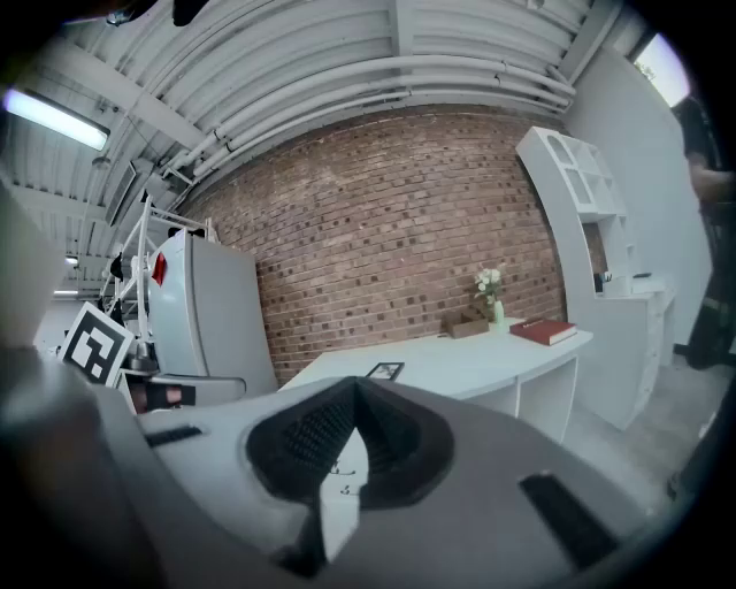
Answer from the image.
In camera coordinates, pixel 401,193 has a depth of 100.3 cm.
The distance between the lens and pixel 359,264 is 104.6 cm.
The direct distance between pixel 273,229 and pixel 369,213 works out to 70.3 cm.
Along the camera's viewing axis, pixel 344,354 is 95.0 cm out.
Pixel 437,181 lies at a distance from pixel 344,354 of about 123.8 cm.
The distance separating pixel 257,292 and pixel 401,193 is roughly 115.6 cm.
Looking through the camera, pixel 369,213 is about 103.5 cm away.
